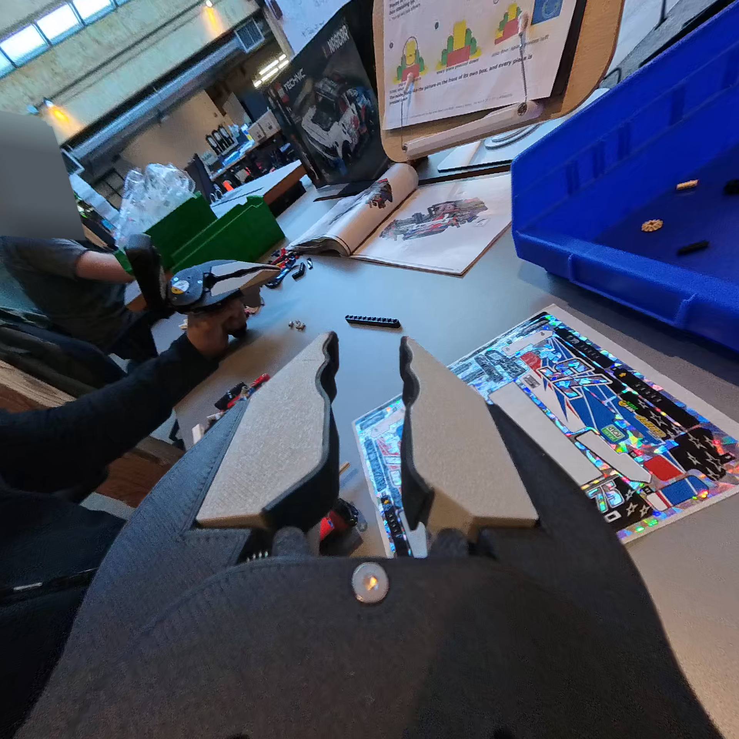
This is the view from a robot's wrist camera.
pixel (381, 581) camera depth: 5.1 cm
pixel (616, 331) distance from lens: 22.0 cm
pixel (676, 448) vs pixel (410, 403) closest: pixel (410, 403)
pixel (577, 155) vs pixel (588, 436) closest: pixel (588, 436)
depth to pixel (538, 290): 28.0 cm
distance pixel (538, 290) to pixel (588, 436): 14.7 cm
